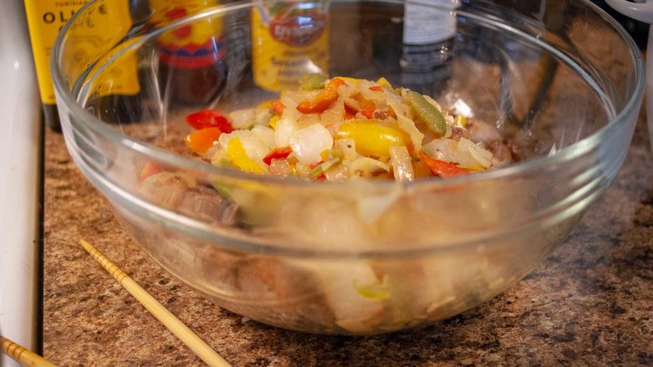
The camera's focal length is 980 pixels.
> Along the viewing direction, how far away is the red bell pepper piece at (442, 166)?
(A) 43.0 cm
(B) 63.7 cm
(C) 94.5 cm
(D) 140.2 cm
(A) 43.0 cm
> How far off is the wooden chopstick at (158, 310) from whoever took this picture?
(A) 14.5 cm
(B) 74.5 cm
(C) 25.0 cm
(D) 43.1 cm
(D) 43.1 cm
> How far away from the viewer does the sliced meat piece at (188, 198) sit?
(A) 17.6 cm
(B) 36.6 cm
(B) 36.6 cm
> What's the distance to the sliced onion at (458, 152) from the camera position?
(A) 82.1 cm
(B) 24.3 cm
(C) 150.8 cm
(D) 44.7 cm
(D) 44.7 cm
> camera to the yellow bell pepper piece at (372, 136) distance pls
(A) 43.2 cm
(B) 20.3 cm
(A) 43.2 cm
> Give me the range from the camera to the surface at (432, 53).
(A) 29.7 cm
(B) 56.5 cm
(B) 56.5 cm
